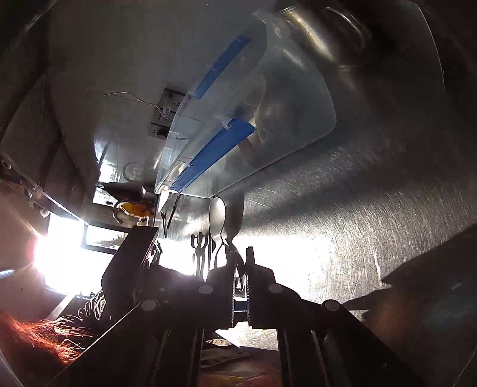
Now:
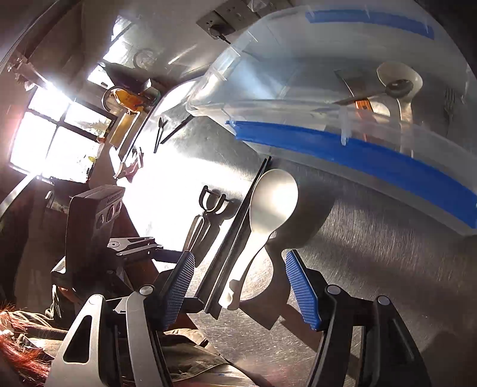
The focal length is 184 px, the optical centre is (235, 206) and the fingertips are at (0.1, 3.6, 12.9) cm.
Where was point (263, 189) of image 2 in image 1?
[211, 214]
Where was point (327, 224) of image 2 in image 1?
[246, 209]
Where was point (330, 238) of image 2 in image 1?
[250, 215]
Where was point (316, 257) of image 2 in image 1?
[248, 230]
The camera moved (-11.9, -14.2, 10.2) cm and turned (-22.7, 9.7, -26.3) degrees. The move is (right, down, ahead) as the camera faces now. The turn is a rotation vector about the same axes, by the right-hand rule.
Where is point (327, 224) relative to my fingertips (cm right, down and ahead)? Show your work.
Match in image 1: (246, 209)
Lens distortion: too large to triangulate
Estimated depth ≈ 19.8 cm
Right of the camera ≈ 10.9 cm
Down from the camera ≈ 2.2 cm
From the fingertips = (right, down, depth) − fingertips = (10.9, 2.2, 19.8) − (0.1, 3.6, 12.9) = (10.8, -1.4, 6.9) cm
Is that point where the fingertips would close? no
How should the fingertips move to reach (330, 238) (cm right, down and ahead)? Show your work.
Match in image 1: (250, 215)
Lens distortion: too large to triangulate
Estimated depth ≈ 19.1 cm
Right of the camera ≈ 11.1 cm
Down from the camera ≈ 3.8 cm
From the fingertips = (right, down, depth) − fingertips = (11.1, 3.8, 19.1) − (0.1, 3.6, 12.9) = (11.0, 0.2, 6.2) cm
Is that point where the fingertips would close? no
